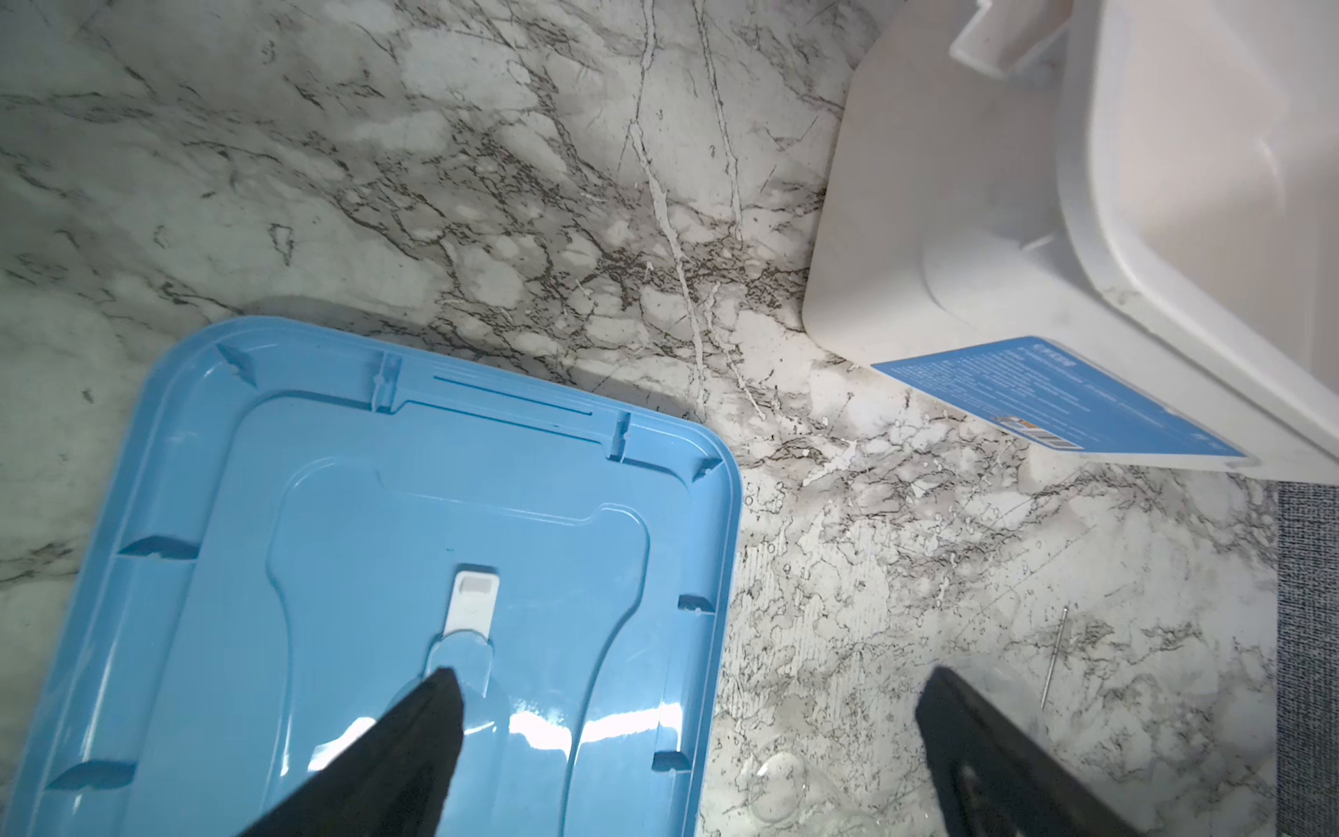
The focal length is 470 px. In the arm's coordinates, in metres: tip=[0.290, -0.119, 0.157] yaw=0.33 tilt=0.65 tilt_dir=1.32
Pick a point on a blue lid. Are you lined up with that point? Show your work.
Blue lid: at (374, 513)
Spot straight below the gripper: (569, 559)
Gap right in the picture ≈ -0.082 m
Gap up in the picture ≈ 0.025 m
Picture right, in the arm's axes = (cos(yaw), sin(yaw)) = (cos(0.33), sin(0.33)) = (0.946, 0.324)
Picture up, in the arm's axes = (-sin(yaw), cos(yaw)) = (-0.324, 0.946)
Move = gap right × picture right + gap up × picture up = -0.082 × (0.946, 0.324) + 0.025 × (-0.324, 0.946) = (-0.086, -0.003) m
Goal = tip + move = (0.290, -0.119) + (-0.086, -0.003) = (0.204, -0.122) m
Length of the move = √((-0.086)² + (-0.003)²) = 0.086 m
Lined up (within 0.02 m)? 0.086 ≥ 0.02, so no
